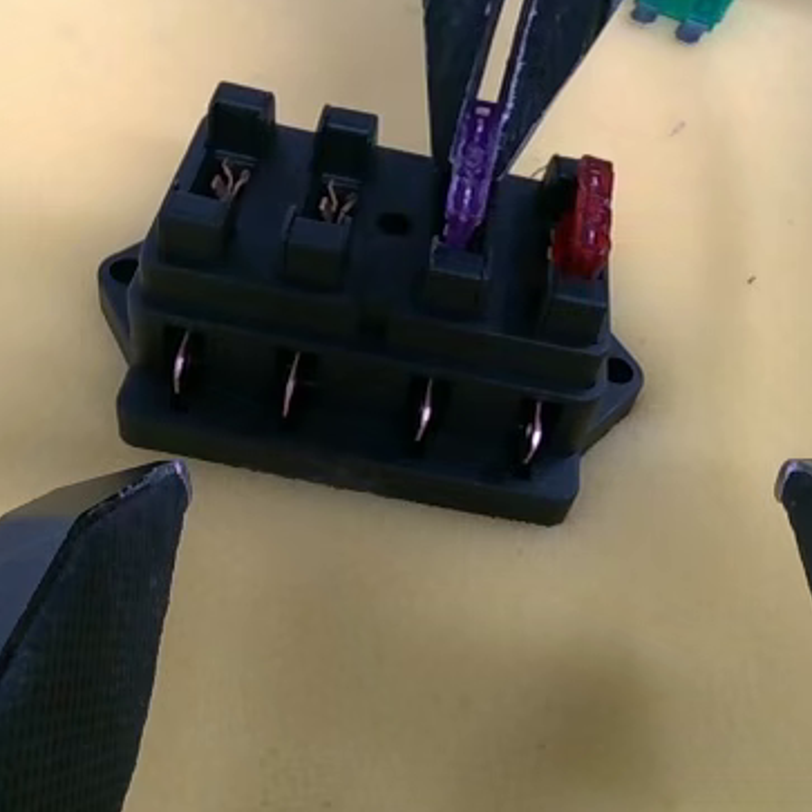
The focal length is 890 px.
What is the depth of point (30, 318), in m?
0.145
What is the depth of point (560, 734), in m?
0.114
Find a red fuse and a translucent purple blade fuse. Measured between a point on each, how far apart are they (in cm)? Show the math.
Red fuse: at (584, 231), depth ≈ 11.6 cm
Translucent purple blade fuse: at (479, 130), depth ≈ 11.9 cm
Difference in the image plane ≈ 1.9 cm
Depth difference = 11.9 − 11.6 = 0.3 cm
Total distance = √(difference in the image plane² + depth difference²) = √(1.9² + 0.3²) = 1.9 cm
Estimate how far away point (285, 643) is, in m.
0.119
